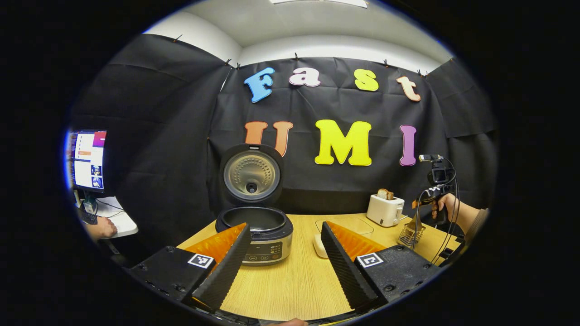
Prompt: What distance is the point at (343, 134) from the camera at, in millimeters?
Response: Looks like 755 mm.

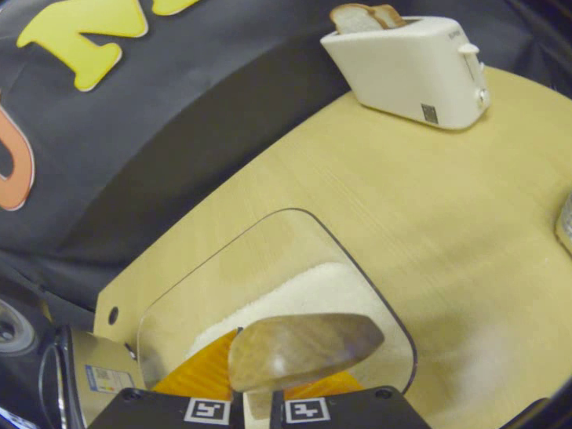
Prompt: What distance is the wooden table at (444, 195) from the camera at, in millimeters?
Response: Looks like 258 mm.

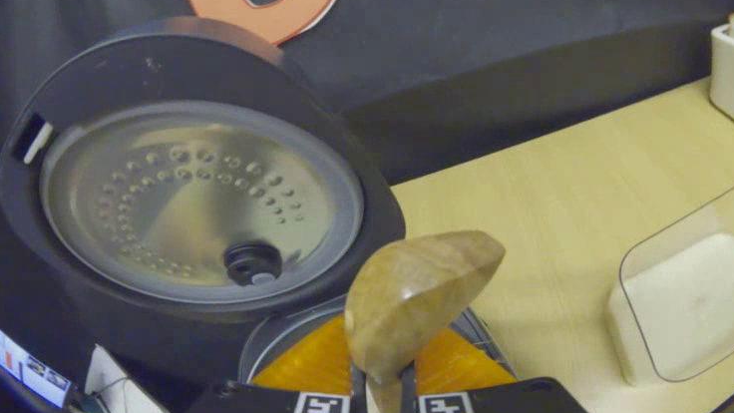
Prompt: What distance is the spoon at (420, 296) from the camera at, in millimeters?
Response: Looks like 89 mm.

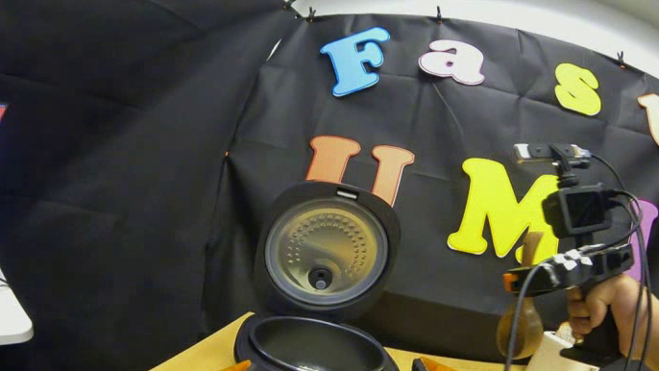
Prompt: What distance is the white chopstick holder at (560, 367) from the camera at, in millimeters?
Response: Looks like 423 mm.

